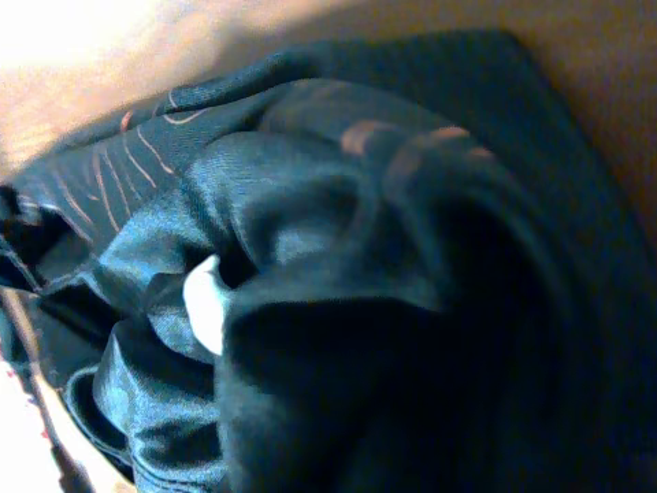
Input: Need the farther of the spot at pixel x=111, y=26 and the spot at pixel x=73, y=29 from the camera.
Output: The spot at pixel x=73, y=29
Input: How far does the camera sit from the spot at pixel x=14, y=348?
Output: 0.744 meters
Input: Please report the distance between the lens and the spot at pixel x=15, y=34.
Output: 0.223 meters
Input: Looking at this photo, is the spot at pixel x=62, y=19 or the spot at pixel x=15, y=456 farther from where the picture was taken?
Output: The spot at pixel x=15, y=456
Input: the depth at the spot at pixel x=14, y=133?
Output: 0.293 meters
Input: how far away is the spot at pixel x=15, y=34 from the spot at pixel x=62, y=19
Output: 0.079 meters
